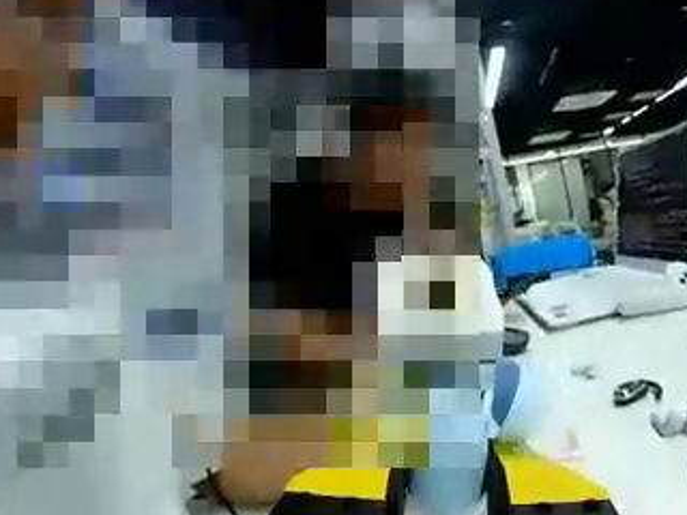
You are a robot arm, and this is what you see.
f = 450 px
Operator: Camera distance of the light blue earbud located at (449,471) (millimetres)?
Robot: Approximately 97 millimetres
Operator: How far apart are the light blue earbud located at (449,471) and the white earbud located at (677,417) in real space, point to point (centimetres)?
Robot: Approximately 25.5 centimetres
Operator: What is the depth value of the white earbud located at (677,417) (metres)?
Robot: Approximately 0.239 metres
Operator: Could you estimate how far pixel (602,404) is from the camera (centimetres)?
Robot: Approximately 31.7 centimetres
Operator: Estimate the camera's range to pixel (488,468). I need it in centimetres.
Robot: Approximately 9.7 centimetres
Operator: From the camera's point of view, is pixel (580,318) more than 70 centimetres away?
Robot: No
